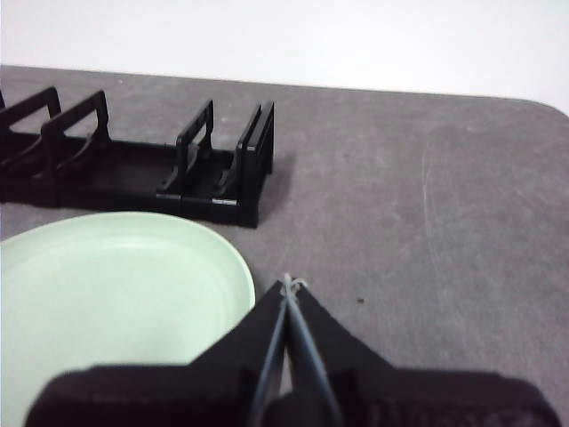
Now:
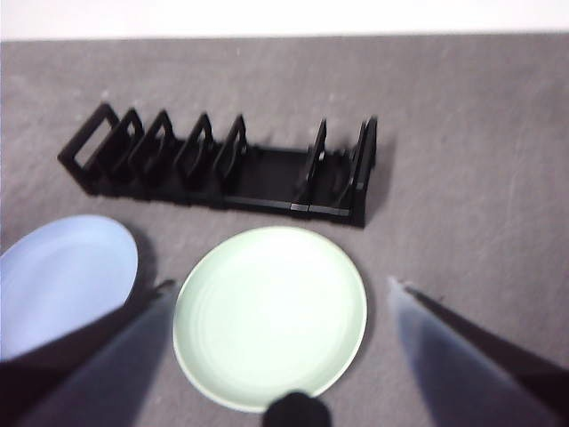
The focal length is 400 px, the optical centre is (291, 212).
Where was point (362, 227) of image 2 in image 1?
[254, 226]
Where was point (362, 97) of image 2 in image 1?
hidden
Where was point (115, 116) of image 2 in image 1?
out of view
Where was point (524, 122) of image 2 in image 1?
[425, 147]
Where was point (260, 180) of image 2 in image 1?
[119, 177]
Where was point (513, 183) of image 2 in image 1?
[425, 191]
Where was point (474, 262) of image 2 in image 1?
[396, 261]
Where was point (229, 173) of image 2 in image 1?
[75, 163]
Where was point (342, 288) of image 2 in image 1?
[221, 293]
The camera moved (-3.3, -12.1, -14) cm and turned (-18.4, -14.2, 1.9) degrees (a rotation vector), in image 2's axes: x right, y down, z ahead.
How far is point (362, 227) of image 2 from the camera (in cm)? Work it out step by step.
Same point in image 1: (254, 226)
Lens distortion: small
Corrected for the turn = (254, 226) rotated by (18.4, 14.2, -1.9) degrees = (353, 93)
Shift in y = 93 − 227 = -134 px
Pixels from centre = 93 − 212 = -119 px
Depth = (focal length × move down − pixels from centre × move ahead) / shift = (400 × (-12.1) − (-119) × (-14)) / (-134) = (-4840 − 1666) / (-134) = -6506 / (-134) = 48.6 cm
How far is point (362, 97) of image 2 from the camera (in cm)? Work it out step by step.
Same point in image 1: hidden, so can't triangulate
Estimated depth ≈ 63.3 cm
